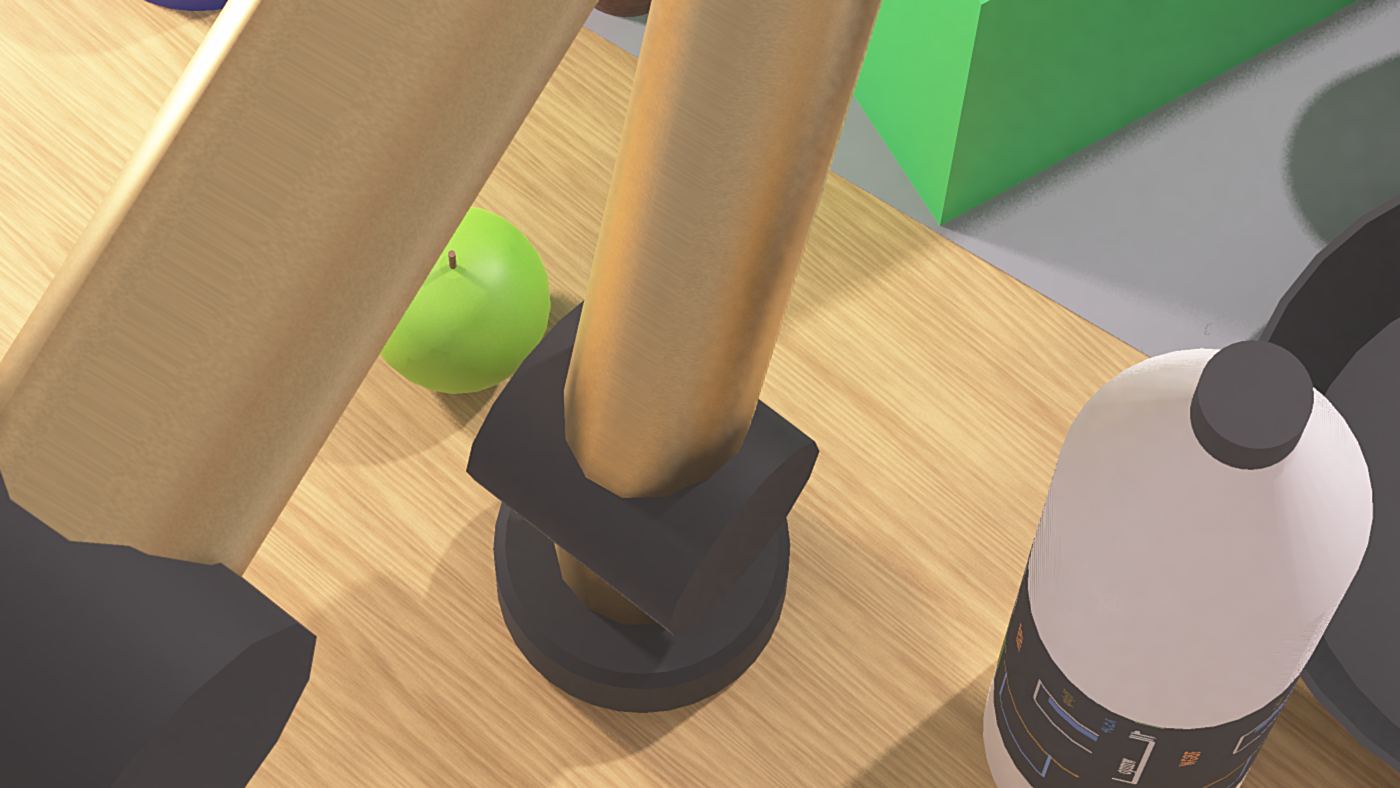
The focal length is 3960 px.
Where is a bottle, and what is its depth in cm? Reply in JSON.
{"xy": [1178, 575], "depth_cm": 106.3}
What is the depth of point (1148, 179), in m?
1.38
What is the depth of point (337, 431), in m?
1.34
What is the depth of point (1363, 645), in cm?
131.8
